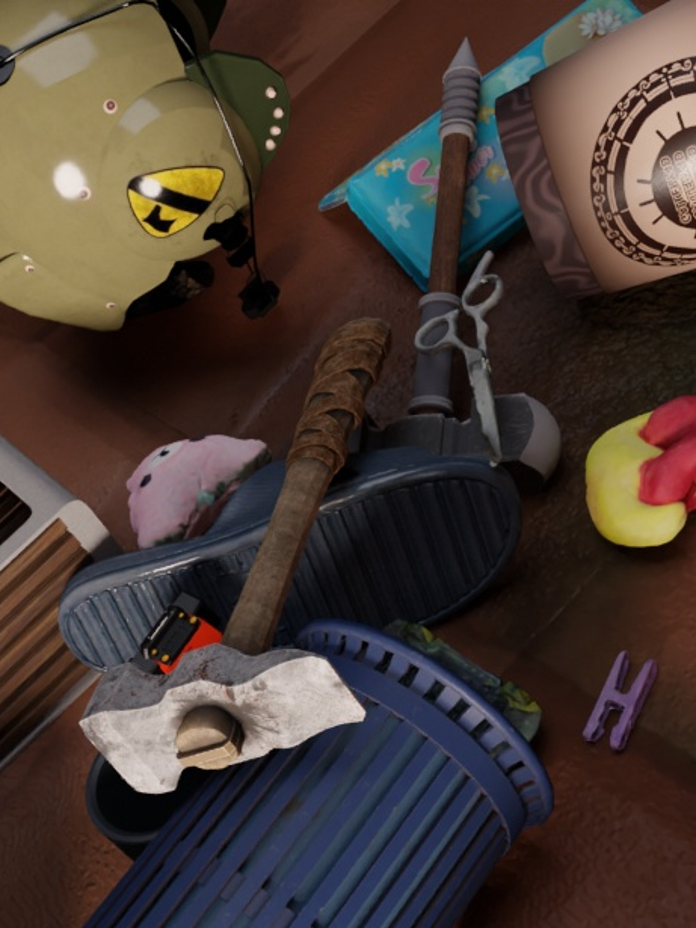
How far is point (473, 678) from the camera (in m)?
0.682
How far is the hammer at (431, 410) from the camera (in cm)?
84.0
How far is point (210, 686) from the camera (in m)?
0.630
